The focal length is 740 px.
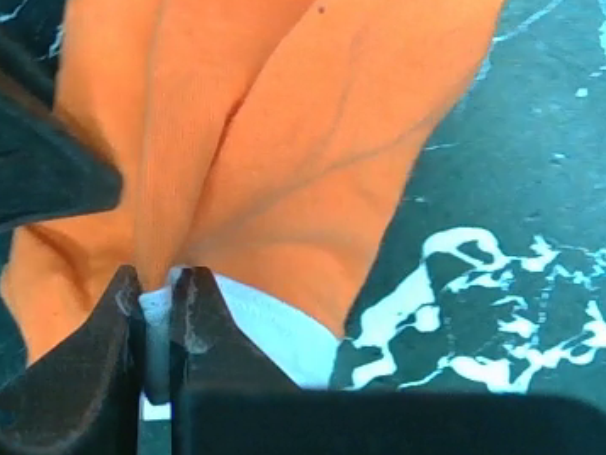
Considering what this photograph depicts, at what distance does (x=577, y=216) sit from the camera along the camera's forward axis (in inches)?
8.49

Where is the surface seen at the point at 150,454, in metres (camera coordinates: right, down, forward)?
(-0.024, 0.036, 0.115)

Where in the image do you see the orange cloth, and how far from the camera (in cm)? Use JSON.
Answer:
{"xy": [280, 70], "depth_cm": 18.9}

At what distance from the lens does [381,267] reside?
0.226 meters

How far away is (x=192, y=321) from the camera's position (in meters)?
0.108

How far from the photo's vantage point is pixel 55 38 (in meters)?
0.226

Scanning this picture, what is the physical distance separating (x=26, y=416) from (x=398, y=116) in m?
0.142

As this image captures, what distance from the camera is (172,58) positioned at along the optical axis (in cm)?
19.9

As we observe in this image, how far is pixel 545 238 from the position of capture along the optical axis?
21.8 cm

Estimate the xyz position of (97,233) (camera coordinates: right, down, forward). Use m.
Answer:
(-0.062, 0.002, 0.215)

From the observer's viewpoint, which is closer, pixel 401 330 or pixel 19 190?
pixel 19 190

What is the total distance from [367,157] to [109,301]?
0.098 metres

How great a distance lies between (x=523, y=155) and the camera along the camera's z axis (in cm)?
21.4

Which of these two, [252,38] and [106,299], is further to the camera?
[252,38]

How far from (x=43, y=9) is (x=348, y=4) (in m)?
0.103

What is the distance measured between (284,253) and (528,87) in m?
0.082

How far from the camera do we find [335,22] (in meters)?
0.187
